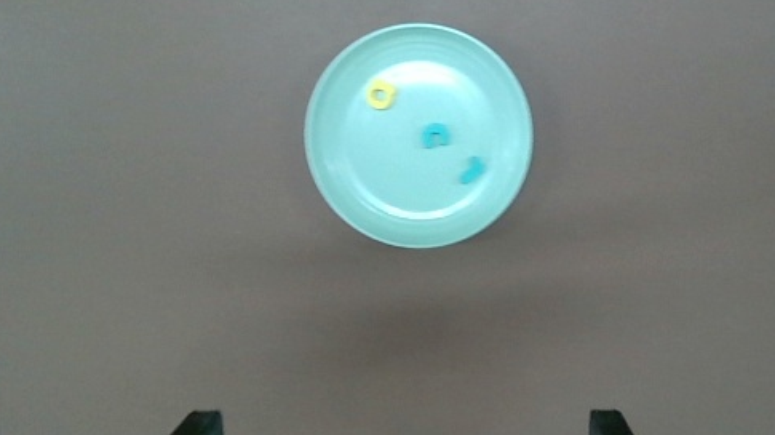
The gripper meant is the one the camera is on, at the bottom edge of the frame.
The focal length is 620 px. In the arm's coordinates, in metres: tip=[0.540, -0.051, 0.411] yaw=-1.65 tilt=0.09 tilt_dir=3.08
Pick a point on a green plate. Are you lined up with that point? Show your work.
Green plate: pixel (419, 117)
Spot straight below the gripper: (435, 177)
Offset right in the image ~ -0.013 m
Offset up in the image ~ 0.054 m
Image right, in the arm's axes = (cos(yaw), sin(yaw)) = (cos(-1.65), sin(-1.65)) = (-0.079, -0.997)
Image up, in the arm's axes = (-sin(yaw), cos(yaw)) = (0.997, -0.079)
Move = offset right * image right + offset up * image up = -0.013 * (-0.079, -0.997) + 0.054 * (0.997, -0.079) = (0.055, 0.009) m
Target = tip + move = (0.540, -0.051) + (0.055, 0.009) = (0.595, -0.042) m
Length of the move = sqrt(0.055**2 + 0.009**2) = 0.056 m
Lined up (within 0.02 m)? 0.056 >= 0.02, so no
